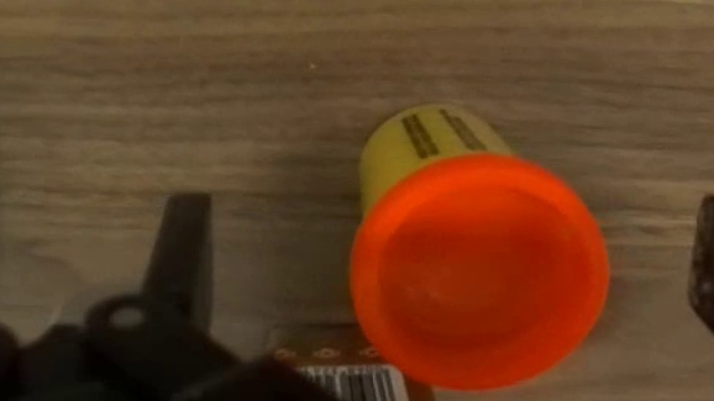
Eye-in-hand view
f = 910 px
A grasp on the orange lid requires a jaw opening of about 0.050 meters.
